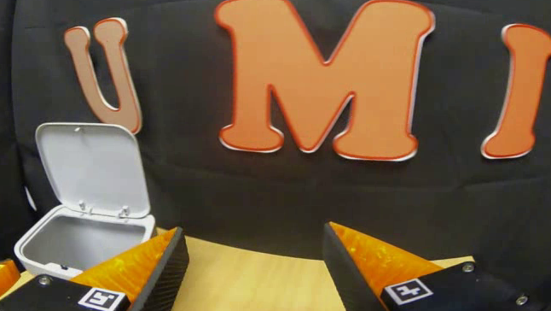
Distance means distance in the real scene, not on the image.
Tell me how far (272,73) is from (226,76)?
85 mm

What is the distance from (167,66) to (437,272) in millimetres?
529

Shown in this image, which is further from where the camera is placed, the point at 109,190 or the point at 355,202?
the point at 355,202

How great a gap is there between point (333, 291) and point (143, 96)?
2.154ft

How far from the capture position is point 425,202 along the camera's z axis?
50.1 centimetres

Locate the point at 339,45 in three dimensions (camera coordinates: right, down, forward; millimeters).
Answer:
(106, -189, 388)

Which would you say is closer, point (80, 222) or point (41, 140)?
point (41, 140)

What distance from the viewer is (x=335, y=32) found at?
38.4 centimetres

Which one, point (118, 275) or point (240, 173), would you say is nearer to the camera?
point (118, 275)

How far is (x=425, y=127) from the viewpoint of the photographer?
1.404ft

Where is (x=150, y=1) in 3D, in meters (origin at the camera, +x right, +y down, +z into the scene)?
(-0.240, -0.334, 0.410)

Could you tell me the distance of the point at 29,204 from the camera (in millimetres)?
705

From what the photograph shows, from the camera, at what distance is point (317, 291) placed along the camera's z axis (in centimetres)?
56.9

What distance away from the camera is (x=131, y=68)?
1.592 ft

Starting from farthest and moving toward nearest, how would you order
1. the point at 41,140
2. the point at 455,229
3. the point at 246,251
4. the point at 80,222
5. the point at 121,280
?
the point at 246,251 → the point at 455,229 → the point at 80,222 → the point at 41,140 → the point at 121,280

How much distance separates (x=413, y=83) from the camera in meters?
0.394

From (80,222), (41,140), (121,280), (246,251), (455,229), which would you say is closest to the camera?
(121,280)

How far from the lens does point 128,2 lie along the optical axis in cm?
41.8

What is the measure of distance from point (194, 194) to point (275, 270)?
30.0 cm

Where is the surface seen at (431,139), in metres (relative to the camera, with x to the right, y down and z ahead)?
(0.281, -0.020, 0.436)

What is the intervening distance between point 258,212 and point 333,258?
0.473 metres

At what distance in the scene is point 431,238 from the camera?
21.47 inches

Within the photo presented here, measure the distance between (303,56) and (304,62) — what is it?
0.011 m
